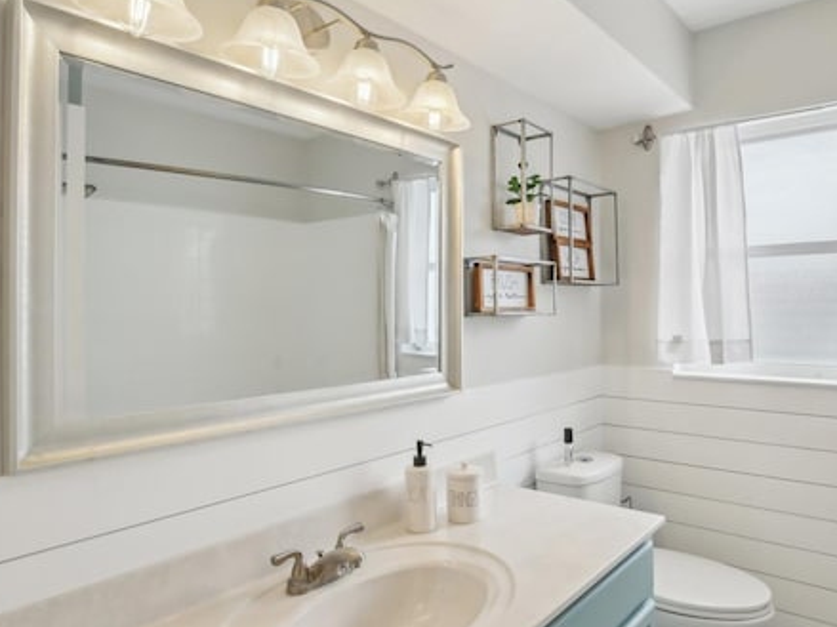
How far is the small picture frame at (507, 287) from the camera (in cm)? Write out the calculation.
Edges: (469, 286), (536, 286)
Real size ≈ 21.5 cm
Apparent size = 536 − 469 = 67 px
Focal length ≈ 580 px
Depth = focal length × real size ÷ apparent size = 580 × 21.5 ÷ 67 = 186.1 cm
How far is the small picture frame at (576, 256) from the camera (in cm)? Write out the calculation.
Edges: (574, 240), (574, 282)
Real size ≈ 16.2 cm
Apparent size = 282 − 240 = 42 px
Depth = focal length × real size ÷ apparent size = 580 × 16.2 ÷ 42 = 223.7 cm
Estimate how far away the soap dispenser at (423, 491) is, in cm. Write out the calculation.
Edges: (421, 438), (420, 533)
Real size ≈ 22.8 cm
Apparent size = √((421 − 420)² + (533 − 438)²) = 95 px
Depth = focal length × real size ÷ apparent size = 580 × 22.8 ÷ 95 = 139.2 cm
